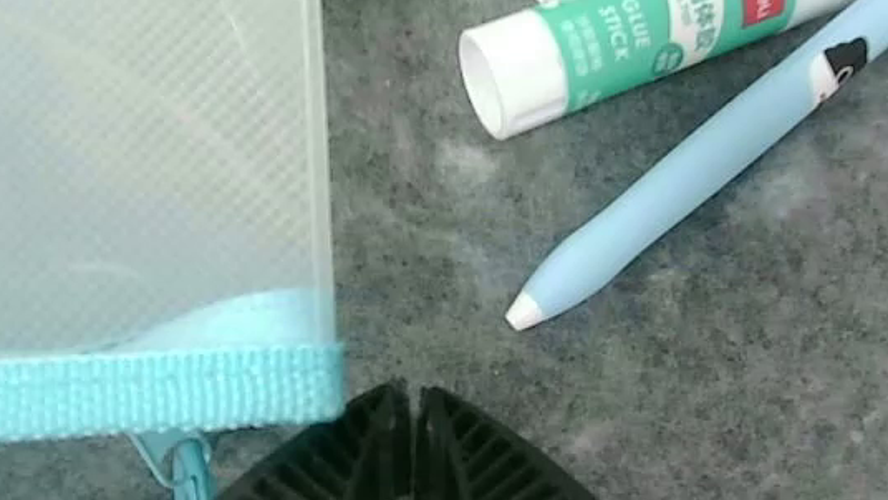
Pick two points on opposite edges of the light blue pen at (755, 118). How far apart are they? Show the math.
Actual size ~ 1.2 cm
Edges: (737, 98), (775, 142)
Size in pixels = sqrt((775 - 737)**2 + (142 - 98)**2) = 58 px
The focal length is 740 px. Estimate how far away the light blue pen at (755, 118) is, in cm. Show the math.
Distance = focal length * actual size / size in pixels = 740 * 1.2 / 58 = 15.3 cm
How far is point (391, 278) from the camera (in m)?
0.14
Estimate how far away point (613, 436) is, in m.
0.14
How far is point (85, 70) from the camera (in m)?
0.12
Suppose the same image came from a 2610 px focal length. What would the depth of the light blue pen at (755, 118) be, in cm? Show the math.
Distance = focal length * actual size / size in pixels = 2610 * 1.2 / 58 = 54.0 cm
